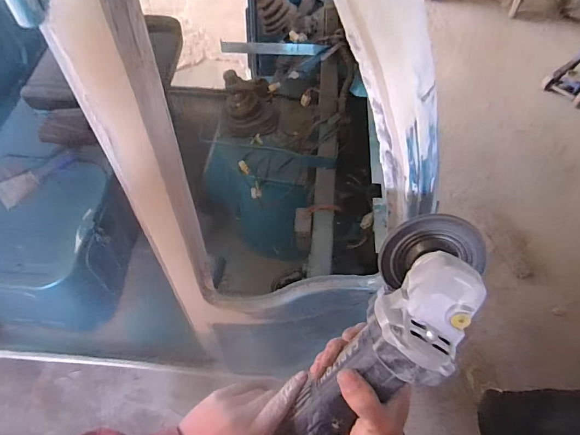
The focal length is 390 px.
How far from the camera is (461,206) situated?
2236 mm

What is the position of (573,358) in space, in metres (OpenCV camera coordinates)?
(1.196, 0.596, 1.631)

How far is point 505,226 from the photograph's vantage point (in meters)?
2.175

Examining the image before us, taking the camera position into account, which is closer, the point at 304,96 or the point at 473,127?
the point at 304,96

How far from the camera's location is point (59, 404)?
1.488 meters

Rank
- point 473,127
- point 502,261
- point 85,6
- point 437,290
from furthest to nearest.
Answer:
1. point 473,127
2. point 502,261
3. point 437,290
4. point 85,6

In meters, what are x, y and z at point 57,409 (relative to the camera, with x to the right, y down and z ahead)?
(-0.924, 0.765, 1.477)

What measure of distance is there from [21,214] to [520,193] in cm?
225.5

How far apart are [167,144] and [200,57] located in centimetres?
260.6

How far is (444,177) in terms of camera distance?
7.325 feet

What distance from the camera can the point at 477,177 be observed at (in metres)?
2.190

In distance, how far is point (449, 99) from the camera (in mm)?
2181

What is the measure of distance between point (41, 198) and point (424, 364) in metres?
1.070

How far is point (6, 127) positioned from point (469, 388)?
1801 millimetres

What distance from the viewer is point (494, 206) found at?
2.183m

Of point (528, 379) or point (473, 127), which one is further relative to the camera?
point (473, 127)

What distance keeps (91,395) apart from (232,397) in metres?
1.425

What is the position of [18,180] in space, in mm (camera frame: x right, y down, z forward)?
(-742, -99, 1042)

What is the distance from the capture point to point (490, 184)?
2.176 metres

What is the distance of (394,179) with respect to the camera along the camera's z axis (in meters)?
0.375

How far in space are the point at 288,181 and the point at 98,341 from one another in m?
0.745

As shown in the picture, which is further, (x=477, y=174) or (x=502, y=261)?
(x=477, y=174)

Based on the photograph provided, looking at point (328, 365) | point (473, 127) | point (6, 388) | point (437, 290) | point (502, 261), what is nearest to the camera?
point (437, 290)
